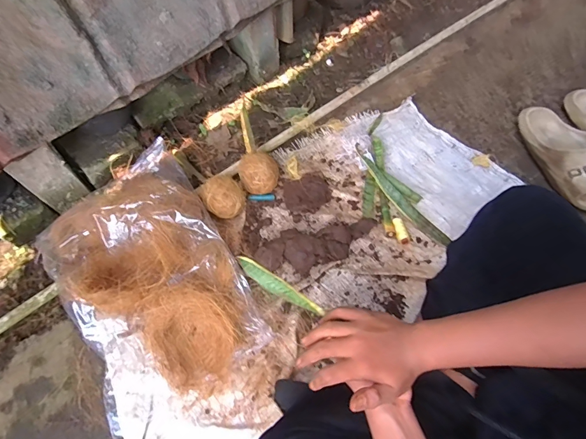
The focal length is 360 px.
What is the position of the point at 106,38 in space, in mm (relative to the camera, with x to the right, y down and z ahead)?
(-249, -242, 479)

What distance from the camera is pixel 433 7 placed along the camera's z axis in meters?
1.07

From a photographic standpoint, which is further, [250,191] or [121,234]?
[250,191]

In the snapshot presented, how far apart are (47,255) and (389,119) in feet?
2.61

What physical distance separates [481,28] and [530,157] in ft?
1.49

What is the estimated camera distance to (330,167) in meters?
0.83

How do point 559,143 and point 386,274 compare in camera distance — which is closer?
point 386,274

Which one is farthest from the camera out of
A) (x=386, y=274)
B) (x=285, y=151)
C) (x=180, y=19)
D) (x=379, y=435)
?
(x=285, y=151)

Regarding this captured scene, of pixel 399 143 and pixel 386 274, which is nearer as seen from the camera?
pixel 386 274

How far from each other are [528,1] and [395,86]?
0.55 meters

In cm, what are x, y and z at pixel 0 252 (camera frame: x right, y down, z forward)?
(-59.8, 6.9, 72.8)

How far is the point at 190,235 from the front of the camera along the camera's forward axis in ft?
2.17

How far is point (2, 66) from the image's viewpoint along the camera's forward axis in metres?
0.43

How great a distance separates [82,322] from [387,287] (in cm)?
55.0

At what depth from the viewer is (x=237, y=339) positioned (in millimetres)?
597

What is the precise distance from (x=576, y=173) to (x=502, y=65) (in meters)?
0.38

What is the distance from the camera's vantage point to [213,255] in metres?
0.65

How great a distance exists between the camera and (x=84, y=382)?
2.025 ft

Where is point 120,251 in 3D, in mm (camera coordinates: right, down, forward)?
(-309, 58, 639)

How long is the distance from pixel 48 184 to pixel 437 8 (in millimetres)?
1113

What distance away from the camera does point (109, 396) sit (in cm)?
58.7

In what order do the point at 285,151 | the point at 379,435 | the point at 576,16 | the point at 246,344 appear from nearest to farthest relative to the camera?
the point at 379,435
the point at 246,344
the point at 285,151
the point at 576,16

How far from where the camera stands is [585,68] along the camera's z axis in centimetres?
100.8
